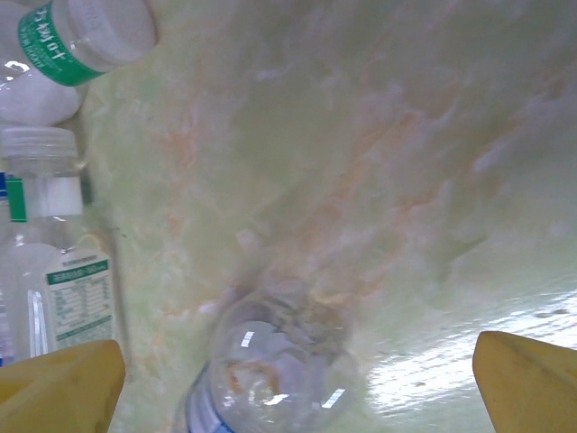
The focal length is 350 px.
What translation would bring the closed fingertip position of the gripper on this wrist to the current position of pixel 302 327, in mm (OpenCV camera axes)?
(5, 24, 100)

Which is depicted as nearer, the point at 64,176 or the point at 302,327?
the point at 302,327

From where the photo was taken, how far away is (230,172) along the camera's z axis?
19.5 centimetres

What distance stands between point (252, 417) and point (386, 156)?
0.128 metres

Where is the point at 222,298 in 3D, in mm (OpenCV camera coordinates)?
(-42, 50, 216)

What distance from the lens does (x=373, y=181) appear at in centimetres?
16.0

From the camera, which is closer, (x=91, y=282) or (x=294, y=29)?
(x=294, y=29)

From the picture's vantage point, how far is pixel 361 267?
171 millimetres

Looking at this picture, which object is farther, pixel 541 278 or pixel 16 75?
pixel 16 75

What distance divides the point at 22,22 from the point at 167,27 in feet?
0.242

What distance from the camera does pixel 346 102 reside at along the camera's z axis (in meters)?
0.159

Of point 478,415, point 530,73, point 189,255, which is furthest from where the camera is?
point 189,255

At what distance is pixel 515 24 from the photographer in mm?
126

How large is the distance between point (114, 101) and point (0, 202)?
0.402 ft

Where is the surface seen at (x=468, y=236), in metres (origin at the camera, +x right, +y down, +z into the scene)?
(0.074, 0.008, 0.146)

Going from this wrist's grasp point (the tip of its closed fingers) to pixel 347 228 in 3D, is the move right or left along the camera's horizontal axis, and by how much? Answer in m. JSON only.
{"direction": "right", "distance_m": 0.026}

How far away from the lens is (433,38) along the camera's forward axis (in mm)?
139

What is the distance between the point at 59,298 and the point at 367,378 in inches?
7.34

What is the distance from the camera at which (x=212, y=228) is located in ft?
0.684

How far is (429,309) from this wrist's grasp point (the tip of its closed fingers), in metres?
0.091

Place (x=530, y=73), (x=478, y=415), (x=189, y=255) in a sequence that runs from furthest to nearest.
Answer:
(x=189, y=255), (x=478, y=415), (x=530, y=73)

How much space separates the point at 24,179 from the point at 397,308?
8.95 inches

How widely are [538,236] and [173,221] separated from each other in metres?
0.191

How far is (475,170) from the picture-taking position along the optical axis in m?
0.141

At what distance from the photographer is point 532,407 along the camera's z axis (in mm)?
72

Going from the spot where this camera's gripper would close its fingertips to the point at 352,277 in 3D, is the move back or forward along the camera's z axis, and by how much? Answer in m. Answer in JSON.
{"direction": "forward", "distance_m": 0.081}

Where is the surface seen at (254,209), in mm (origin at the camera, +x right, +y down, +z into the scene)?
(-20, -4, 192)
